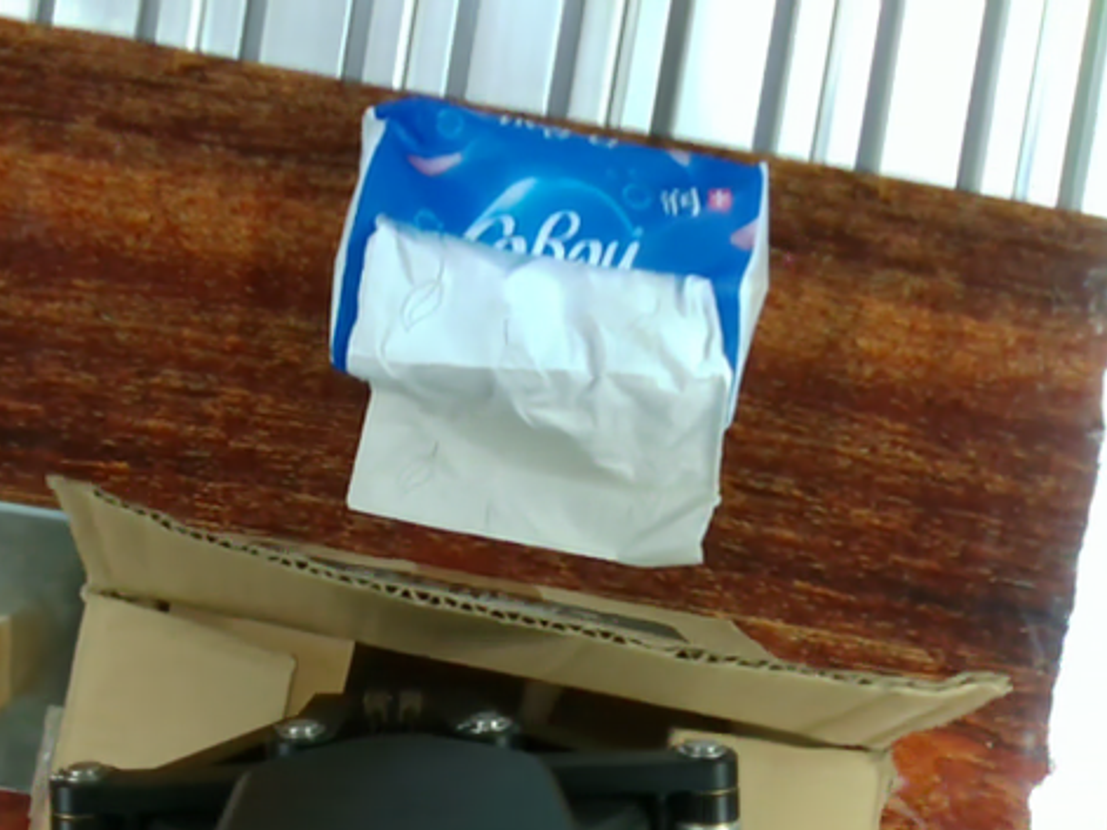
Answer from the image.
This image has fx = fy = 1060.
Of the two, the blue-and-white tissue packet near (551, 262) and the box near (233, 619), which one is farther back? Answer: blue-and-white tissue packet
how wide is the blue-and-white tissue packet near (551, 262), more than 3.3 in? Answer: Yes.
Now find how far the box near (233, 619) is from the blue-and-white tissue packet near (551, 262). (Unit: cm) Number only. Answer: 16.8
